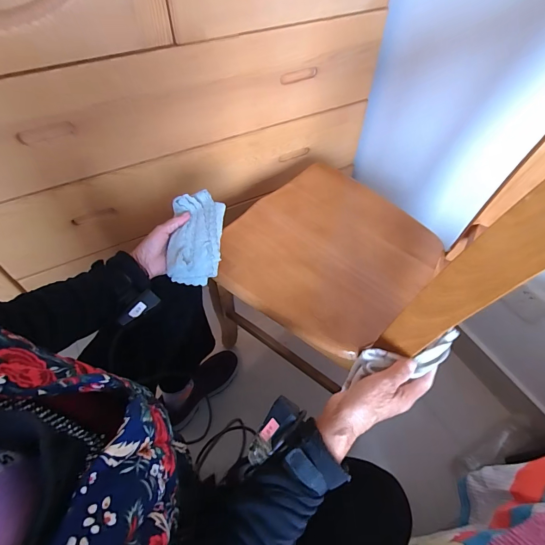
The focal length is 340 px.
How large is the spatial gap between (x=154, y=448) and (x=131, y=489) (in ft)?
0.167

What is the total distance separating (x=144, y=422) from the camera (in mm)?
271

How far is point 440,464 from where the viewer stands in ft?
2.496

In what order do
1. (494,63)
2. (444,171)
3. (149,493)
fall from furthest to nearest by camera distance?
(444,171) > (494,63) > (149,493)

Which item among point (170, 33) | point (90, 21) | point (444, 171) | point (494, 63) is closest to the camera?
point (90, 21)

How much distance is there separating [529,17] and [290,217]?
509mm

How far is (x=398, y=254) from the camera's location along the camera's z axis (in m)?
0.645

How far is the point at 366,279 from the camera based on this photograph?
0.614m

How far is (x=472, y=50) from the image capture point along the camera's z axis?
635 millimetres

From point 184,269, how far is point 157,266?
0.049 meters

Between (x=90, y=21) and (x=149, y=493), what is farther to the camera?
(x=90, y=21)

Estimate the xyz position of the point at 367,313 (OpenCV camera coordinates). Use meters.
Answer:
(0.161, 0.070, 0.571)

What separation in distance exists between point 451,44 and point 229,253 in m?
0.589

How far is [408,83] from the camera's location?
74.9cm

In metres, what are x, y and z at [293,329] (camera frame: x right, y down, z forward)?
(0.035, 0.095, 0.564)

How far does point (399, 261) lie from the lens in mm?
635

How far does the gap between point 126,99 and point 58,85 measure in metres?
0.104

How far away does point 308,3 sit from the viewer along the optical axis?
625 mm

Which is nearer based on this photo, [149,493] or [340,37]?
[149,493]

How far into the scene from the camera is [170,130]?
2.261 ft

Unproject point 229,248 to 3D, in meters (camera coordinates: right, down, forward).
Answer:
(-0.083, -0.047, 0.659)

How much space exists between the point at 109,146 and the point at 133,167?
6.4 cm
